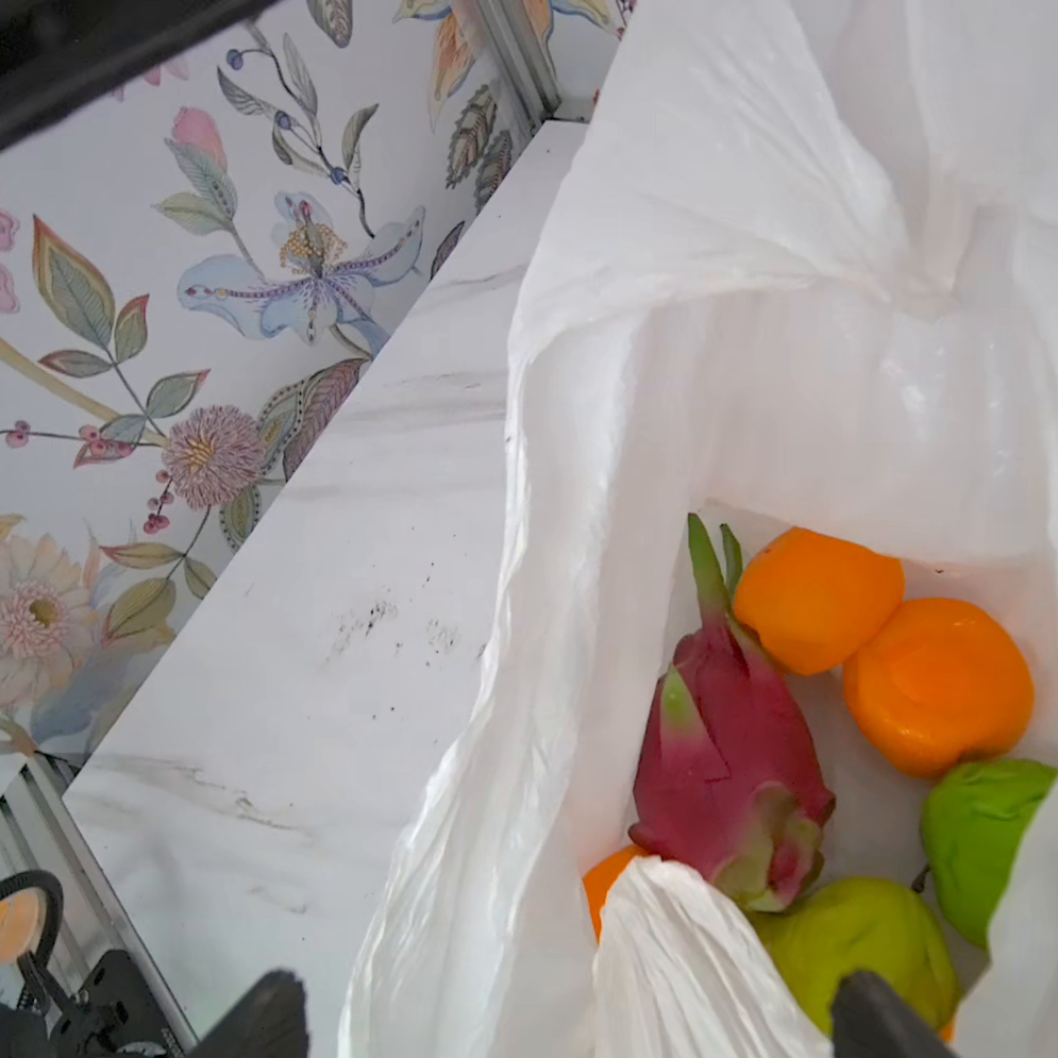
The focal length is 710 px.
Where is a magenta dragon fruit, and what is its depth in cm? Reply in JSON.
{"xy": [731, 790], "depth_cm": 29.2}
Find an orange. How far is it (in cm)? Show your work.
Position in the image: (823, 591)
Endpoints: (770, 544), (868, 642)
Size in pixels = sqrt((868 - 770)**2 + (642 - 544)**2) = 139 px
Real size ~ 5.9 cm
Distance from the camera = focal length * real size / size in pixels = 710 * 5.9 / 139 = 30.1 cm
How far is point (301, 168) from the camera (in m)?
0.59
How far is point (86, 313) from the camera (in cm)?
52.4
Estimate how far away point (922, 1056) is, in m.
0.07
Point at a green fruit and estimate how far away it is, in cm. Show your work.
Position in the image: (986, 800)
Endpoints: (942, 911), (1002, 759)
Size in pixels = sqrt((1002 - 942)**2 + (911 - 759)**2) = 163 px
Real size ~ 6.0 cm
Distance from the camera = focal length * real size / size in pixels = 710 * 6.0 / 163 = 26.1 cm
